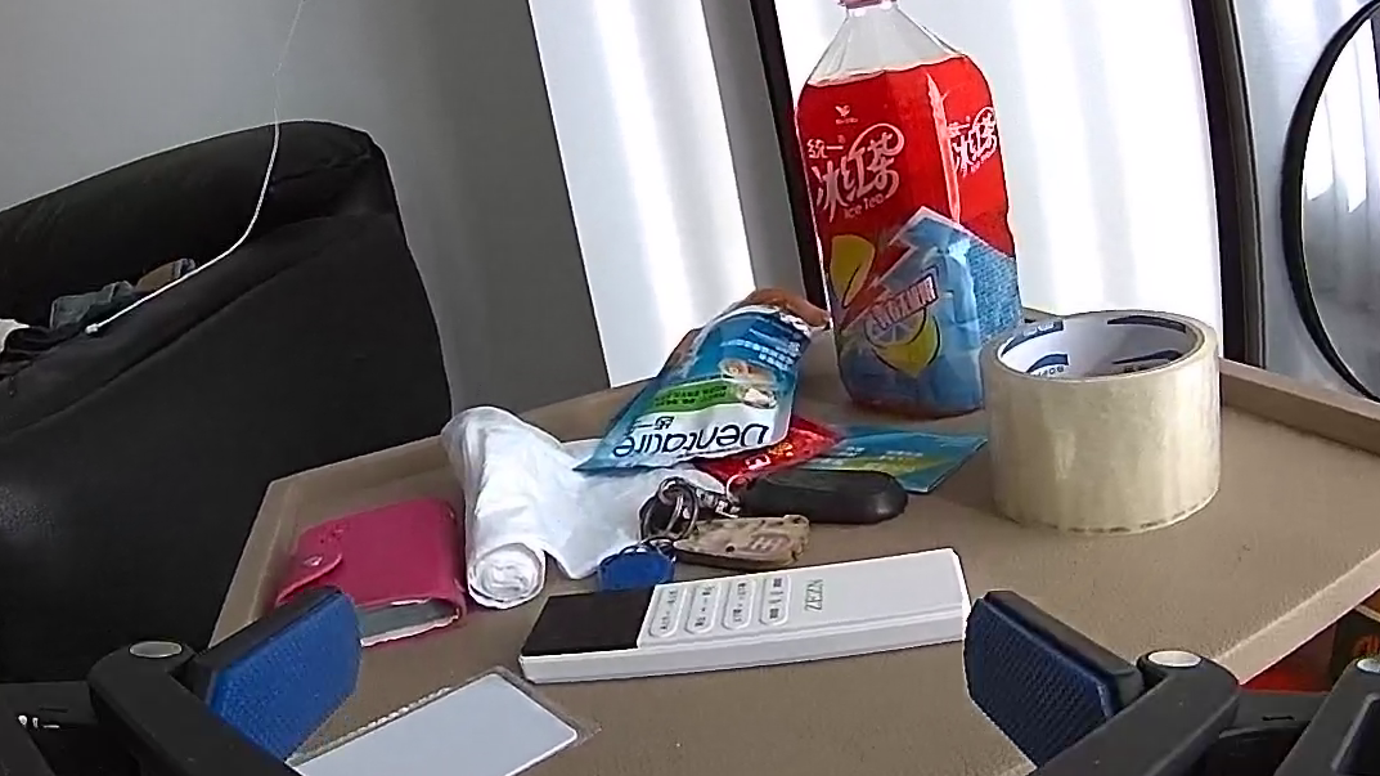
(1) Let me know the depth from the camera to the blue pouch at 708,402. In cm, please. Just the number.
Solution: 46.8
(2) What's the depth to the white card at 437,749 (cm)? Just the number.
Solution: 26.0
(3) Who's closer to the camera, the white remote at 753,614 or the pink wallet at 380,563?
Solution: white remote
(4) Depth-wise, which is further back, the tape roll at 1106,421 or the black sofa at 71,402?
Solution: black sofa
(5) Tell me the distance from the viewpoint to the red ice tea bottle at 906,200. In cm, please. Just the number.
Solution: 40.8
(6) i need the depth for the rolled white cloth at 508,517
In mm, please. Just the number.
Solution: 360
